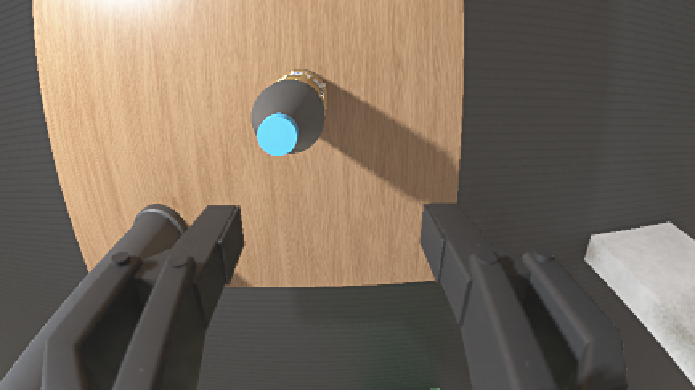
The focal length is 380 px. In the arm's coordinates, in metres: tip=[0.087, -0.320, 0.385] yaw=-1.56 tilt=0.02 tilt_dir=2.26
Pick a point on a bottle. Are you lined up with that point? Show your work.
Bottle: at (292, 105)
Spot straight below the gripper: (335, 82)
Offset right in the picture: about -0.034 m
Offset up in the picture: about 0.001 m
Picture right, in the arm's axes = (cos(yaw), sin(yaw)) = (cos(-1.56), sin(-1.56)) = (0.011, -1.000)
Picture up, in the arm's axes = (-sin(yaw), cos(yaw)) = (1.000, 0.011)
Move = offset right * picture right + offset up * picture up = -0.034 * (0.011, -1.000) + 0.001 * (1.000, 0.011) = (0.001, 0.034) m
New position = tip + move = (0.087, -0.320) + (0.001, 0.034) = (0.088, -0.286) m
Length of the move = sqrt(0.001^2 + 0.034^2) = 0.034 m
Lined up (within 0.02 m)? 0.034 >= 0.02, so no
